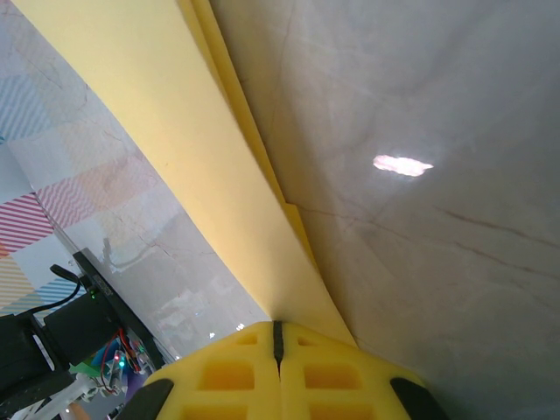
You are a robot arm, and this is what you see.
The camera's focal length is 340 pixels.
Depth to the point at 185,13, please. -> 5.7 cm
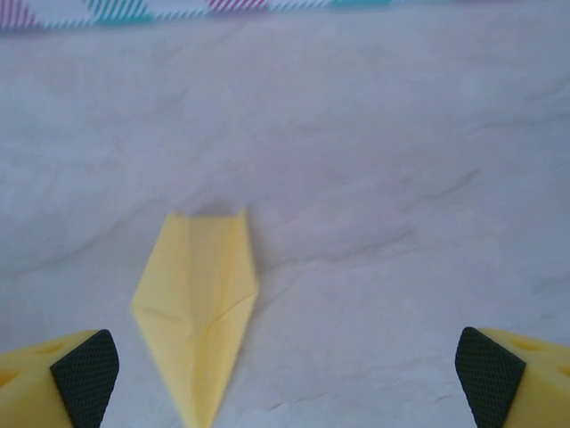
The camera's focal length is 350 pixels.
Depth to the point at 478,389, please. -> 8.3 cm
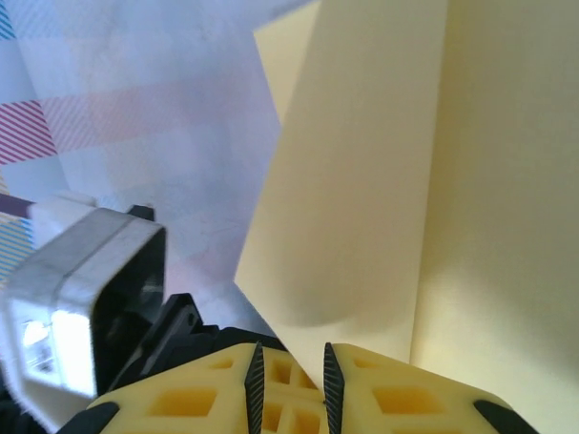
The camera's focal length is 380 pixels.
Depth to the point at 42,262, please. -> 9.8 cm
